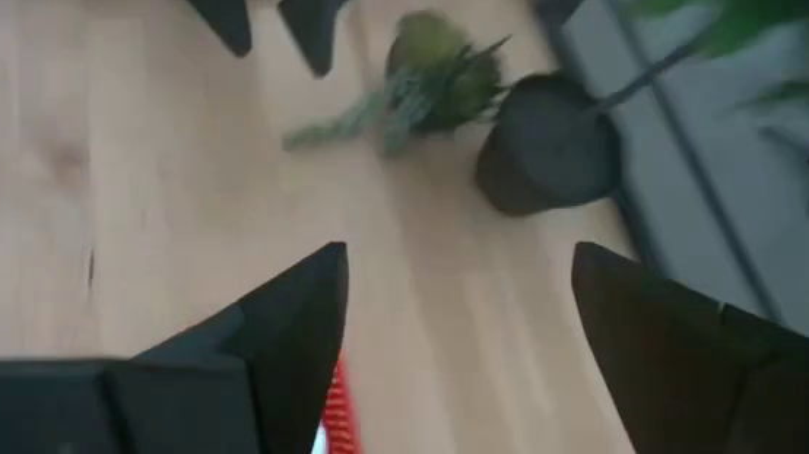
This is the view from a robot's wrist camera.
The black plant pot at (548, 167) appears at a camera distance of thirty-nine centimetres.
The small trailing plant at (438, 94) has a depth from the camera of forty-one centimetres.
The 3D distance between the small trailing plant at (438, 94) and the black plant pot at (548, 167) comes to eleven centimetres.
In reality, the black plant pot at (548, 167) is twelve centimetres wide.
